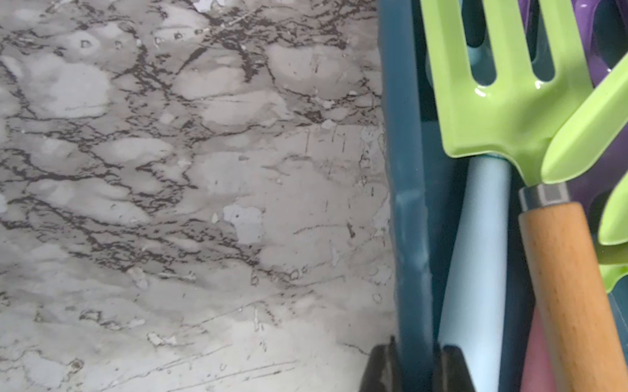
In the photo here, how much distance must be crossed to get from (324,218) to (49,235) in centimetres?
9.9

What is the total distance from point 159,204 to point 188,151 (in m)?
0.022

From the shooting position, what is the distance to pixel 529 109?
0.119m

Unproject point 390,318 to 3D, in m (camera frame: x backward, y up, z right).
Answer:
(-0.165, -0.048, 0.034)

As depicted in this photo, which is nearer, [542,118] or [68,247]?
[542,118]

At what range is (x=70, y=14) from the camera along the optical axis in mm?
173

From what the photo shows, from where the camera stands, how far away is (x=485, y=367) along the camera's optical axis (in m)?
0.121

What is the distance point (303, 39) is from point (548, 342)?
0.474ft

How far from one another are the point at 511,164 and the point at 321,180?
0.079 meters

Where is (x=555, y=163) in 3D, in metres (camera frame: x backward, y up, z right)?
(-0.111, 0.009, 0.079)

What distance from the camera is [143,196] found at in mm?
171

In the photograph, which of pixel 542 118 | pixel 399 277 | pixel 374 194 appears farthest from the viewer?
pixel 374 194

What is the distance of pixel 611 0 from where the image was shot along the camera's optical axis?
0.470 ft

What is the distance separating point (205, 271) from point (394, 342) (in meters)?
0.097

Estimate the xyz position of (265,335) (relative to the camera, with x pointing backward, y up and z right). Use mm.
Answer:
(-168, -50, -16)

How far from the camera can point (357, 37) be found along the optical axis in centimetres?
16.8

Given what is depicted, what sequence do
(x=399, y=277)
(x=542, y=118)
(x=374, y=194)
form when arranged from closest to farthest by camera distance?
(x=399, y=277), (x=542, y=118), (x=374, y=194)

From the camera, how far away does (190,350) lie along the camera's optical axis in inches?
6.65

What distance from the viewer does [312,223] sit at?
6.60 inches

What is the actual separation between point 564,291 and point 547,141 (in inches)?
1.83

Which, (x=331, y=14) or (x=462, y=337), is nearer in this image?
(x=462, y=337)

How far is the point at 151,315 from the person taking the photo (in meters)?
0.170

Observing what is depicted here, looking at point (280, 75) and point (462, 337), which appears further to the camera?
point (280, 75)
